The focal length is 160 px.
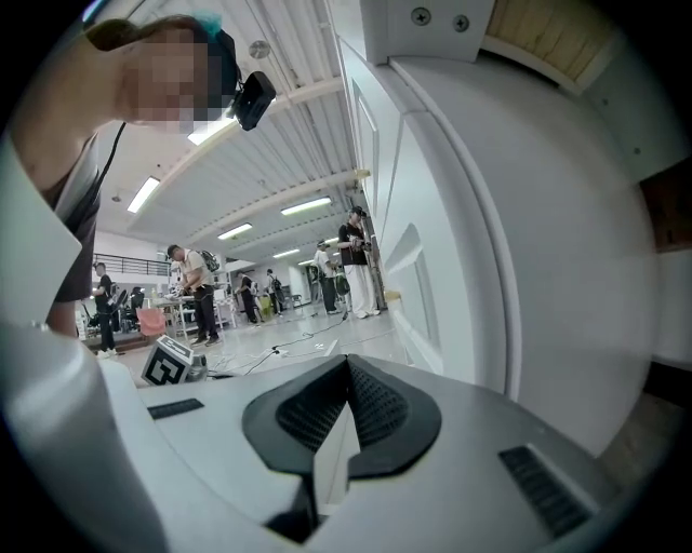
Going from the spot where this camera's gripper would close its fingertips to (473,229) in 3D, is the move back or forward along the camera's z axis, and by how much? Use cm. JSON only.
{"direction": "back", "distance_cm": 5.1}

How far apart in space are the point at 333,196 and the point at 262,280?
3.210m

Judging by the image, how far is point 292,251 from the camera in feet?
15.150

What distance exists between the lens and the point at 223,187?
2.676 meters

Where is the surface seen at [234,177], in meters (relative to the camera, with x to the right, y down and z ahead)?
(-2.239, -1.909, 2.551)

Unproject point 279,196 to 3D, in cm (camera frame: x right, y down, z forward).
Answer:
(-160.1, -184.1, 344.9)

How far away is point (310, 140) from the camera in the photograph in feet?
7.516

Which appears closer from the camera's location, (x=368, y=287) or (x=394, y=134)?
(x=394, y=134)

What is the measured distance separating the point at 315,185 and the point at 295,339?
10.498 feet

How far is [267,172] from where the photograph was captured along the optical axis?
2.733 metres

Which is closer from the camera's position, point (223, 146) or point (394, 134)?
point (394, 134)

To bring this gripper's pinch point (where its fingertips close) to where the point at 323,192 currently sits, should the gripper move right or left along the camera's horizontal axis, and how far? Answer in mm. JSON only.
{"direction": "left", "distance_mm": 567}

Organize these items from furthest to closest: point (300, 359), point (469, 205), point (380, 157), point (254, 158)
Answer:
point (254, 158), point (300, 359), point (380, 157), point (469, 205)

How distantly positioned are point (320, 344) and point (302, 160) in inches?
124.62

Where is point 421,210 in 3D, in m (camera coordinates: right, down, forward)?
(0.044, -0.039, 0.090)

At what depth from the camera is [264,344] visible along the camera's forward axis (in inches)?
67.34

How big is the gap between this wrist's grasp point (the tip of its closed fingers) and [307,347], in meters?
1.449

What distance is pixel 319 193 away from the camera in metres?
3.644

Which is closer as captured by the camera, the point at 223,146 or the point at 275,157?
the point at 223,146

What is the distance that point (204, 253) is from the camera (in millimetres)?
2065

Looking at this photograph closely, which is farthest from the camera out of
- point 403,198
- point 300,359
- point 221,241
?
point 221,241

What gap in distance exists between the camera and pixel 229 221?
360.8cm

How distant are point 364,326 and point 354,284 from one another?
64.2cm

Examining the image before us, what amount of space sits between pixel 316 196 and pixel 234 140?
212.8 cm

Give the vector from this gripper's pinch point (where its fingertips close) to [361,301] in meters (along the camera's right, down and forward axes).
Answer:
(0.194, 0.320, 2.082)

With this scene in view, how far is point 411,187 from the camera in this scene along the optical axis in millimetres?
95

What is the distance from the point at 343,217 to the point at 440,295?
459.6 centimetres
